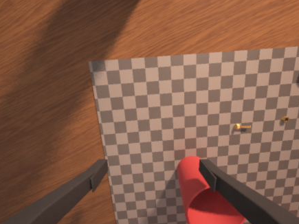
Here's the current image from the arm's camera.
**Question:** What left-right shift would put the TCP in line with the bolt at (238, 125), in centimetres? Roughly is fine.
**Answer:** About 15 centimetres right, I think.

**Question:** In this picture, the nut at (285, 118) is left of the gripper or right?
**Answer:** Right for the nut at (285, 118).

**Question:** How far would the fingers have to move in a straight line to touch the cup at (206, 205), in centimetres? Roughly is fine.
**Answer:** 12 centimetres away.

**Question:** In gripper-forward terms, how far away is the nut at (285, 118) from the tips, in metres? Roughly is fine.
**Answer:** About 0.09 metres along the axis.

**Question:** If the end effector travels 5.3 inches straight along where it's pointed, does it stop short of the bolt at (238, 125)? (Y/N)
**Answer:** N.

